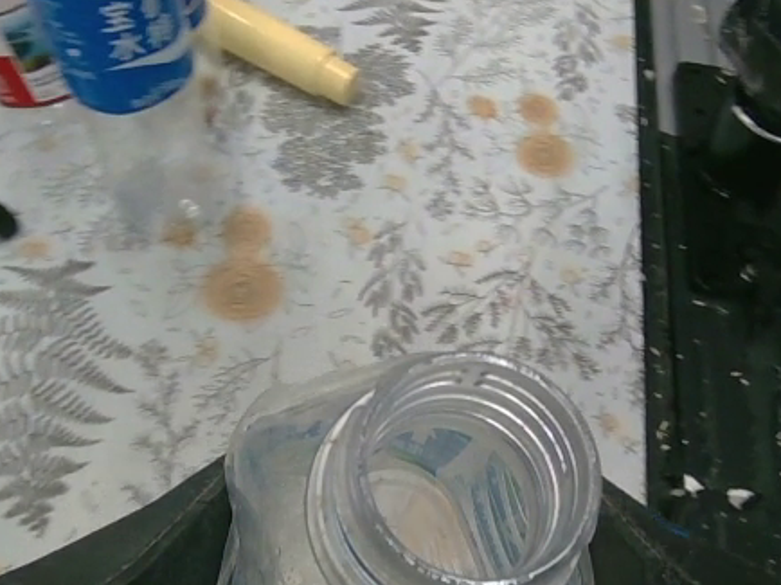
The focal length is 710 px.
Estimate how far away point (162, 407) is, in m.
0.367
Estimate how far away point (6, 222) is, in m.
0.395
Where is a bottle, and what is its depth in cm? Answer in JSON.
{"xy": [108, 2], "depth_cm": 27.9}
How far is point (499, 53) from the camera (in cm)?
50.8
